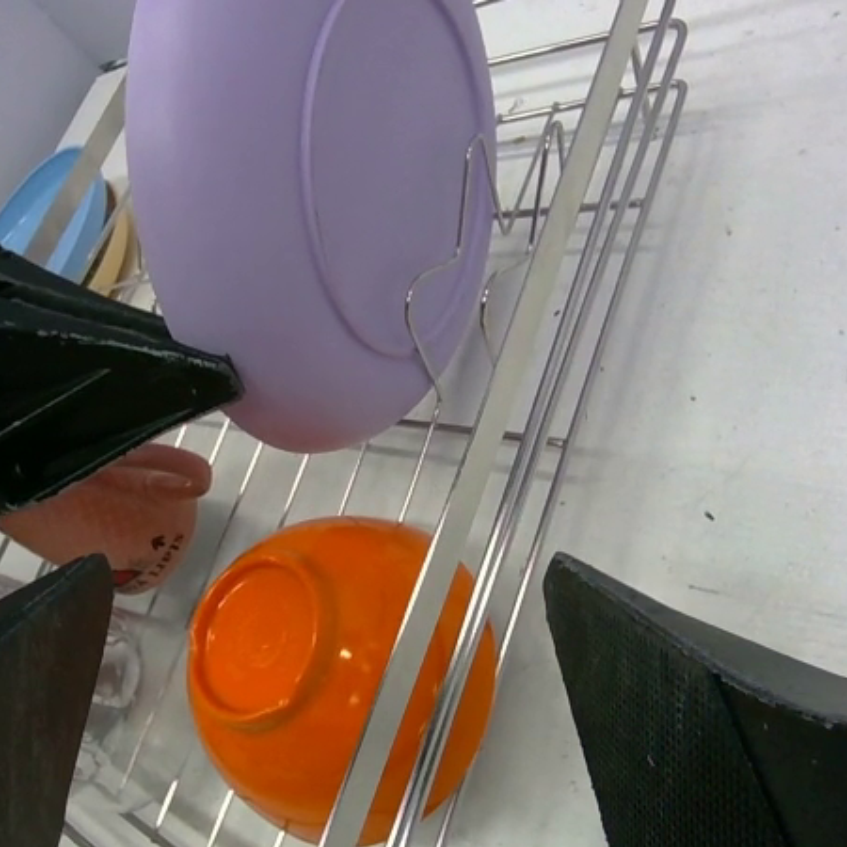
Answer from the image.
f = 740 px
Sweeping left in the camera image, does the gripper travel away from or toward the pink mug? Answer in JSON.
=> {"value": "toward"}
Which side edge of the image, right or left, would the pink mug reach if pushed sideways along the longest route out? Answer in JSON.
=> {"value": "right"}
